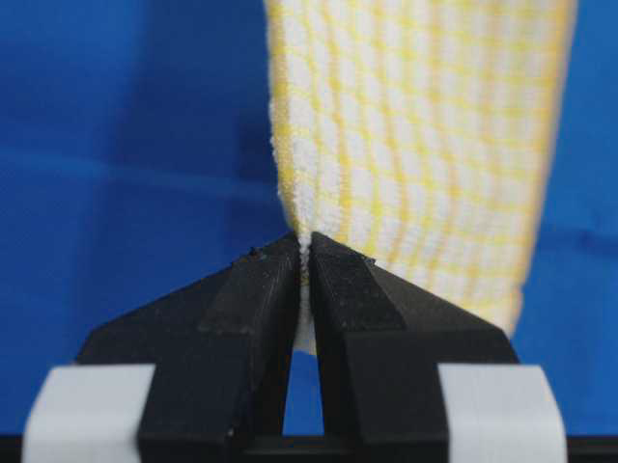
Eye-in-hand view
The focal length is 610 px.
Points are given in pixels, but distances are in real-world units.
point-to-point distance the spot at pixel (15,139)–the spot at pixel (106,447) ... 8 inches
the towel @ (425,135) distance from lens ... 9 inches
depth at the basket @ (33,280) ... basket not found
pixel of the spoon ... spoon not found
the spot at pixel (197,341) distance to camera ... 3 inches
